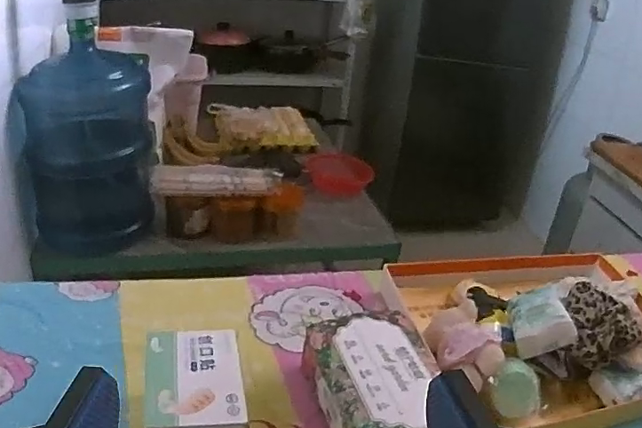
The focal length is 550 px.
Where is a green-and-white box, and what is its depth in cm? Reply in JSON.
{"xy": [196, 403], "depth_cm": 33.7}
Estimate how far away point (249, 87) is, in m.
2.264
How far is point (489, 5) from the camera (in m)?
1.862
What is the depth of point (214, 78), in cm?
205.8
